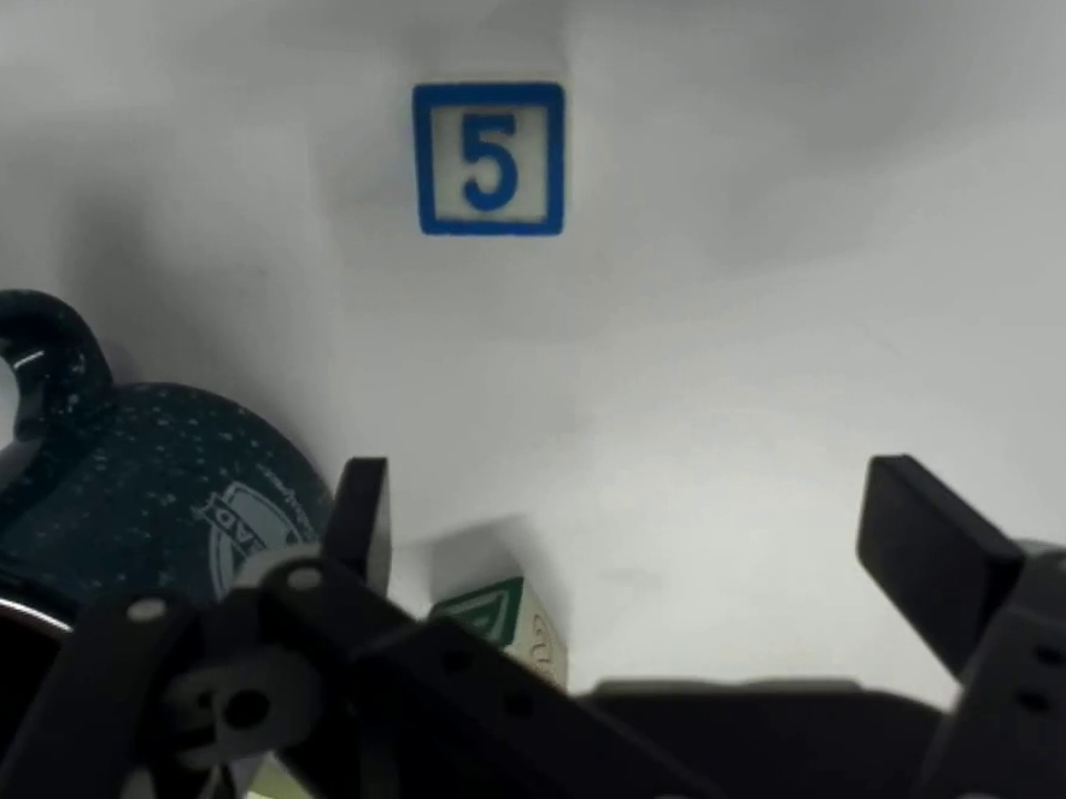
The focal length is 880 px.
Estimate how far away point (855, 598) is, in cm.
23.6
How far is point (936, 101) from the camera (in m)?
0.186
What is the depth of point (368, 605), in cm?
10.9
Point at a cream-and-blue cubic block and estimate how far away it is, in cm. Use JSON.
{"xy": [488, 125], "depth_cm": 17.0}
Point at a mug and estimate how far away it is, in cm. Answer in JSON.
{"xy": [146, 483], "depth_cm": 19.6}
